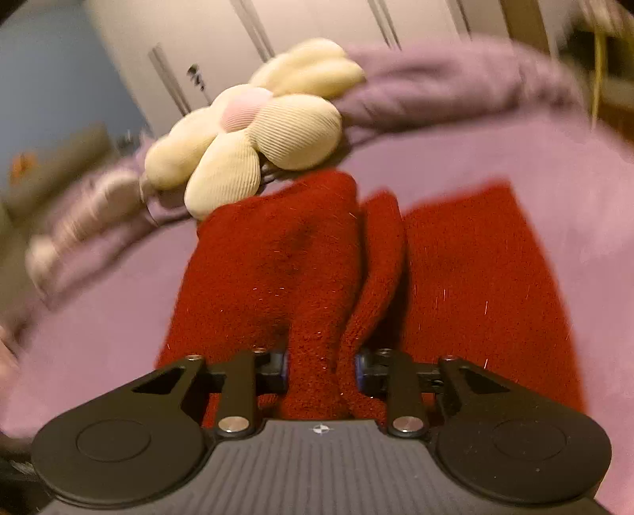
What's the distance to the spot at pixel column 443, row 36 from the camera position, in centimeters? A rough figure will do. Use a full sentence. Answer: From the viewpoint of this photo, the spot at pixel column 443, row 36 is 131 cm away.
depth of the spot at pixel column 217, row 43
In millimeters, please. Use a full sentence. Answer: The estimated depth of the spot at pixel column 217, row 43 from the camera is 1548 mm.
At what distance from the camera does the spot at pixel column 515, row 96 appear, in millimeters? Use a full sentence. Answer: The estimated depth of the spot at pixel column 515, row 96 from the camera is 352 mm.
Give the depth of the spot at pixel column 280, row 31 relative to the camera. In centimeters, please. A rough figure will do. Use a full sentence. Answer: The camera is separated from the spot at pixel column 280, row 31 by 148 cm.
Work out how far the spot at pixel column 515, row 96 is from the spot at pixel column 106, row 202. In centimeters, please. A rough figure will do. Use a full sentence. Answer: distance from the spot at pixel column 515, row 96 to the spot at pixel column 106, row 202 is roughly 90 cm
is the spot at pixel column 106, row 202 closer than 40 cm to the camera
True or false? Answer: False
